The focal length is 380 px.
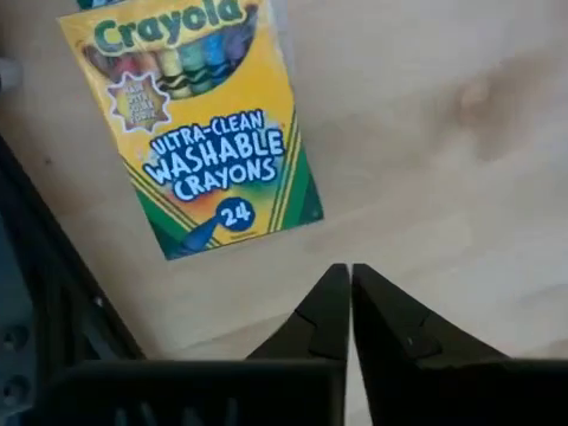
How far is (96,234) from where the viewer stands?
0.191 meters

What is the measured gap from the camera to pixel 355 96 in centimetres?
17.5

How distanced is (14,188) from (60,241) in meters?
0.030

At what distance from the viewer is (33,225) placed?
0.558ft

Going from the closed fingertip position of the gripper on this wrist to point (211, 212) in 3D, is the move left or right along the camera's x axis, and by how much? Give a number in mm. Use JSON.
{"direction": "left", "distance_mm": 47}

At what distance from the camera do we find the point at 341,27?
0.538ft

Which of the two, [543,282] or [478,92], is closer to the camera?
[478,92]

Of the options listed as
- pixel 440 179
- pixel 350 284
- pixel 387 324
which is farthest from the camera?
pixel 440 179

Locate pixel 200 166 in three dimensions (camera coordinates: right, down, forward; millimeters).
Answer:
(-32, -18, 150)

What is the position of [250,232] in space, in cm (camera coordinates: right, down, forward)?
(-1.4, 0.8, 16.3)

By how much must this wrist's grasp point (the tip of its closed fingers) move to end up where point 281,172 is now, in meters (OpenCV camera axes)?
(-0.018, -0.036, 0.044)

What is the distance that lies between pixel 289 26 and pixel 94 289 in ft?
0.506

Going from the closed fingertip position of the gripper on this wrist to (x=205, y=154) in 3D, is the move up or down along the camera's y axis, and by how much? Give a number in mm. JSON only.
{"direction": "up", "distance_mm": 42}

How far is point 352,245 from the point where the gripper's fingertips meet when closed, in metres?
0.098

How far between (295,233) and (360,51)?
0.092 meters

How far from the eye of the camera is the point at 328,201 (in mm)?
194

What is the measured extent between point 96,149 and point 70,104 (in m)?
0.021

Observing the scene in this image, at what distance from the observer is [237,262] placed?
0.666 ft

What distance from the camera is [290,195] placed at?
15.7cm

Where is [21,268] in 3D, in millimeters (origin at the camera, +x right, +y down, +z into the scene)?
(-103, 22, 156)

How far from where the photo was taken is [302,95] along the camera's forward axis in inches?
6.84

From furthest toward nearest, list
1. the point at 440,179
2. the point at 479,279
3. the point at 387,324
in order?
the point at 479,279 → the point at 440,179 → the point at 387,324

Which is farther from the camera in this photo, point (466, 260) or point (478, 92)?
point (466, 260)

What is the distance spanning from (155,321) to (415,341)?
18.0 centimetres

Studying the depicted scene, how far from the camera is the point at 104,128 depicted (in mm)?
173

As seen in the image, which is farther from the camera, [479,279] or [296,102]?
[479,279]

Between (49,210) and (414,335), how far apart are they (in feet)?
0.583
